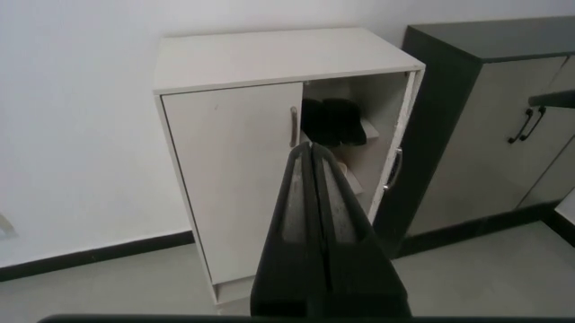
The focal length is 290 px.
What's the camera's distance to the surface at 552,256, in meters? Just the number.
1.250

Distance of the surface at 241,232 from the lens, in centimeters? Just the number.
78.4

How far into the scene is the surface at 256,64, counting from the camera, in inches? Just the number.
22.7

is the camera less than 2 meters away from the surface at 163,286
Yes

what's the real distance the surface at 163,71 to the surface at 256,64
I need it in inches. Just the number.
6.8

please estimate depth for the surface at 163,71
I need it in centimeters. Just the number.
53.6

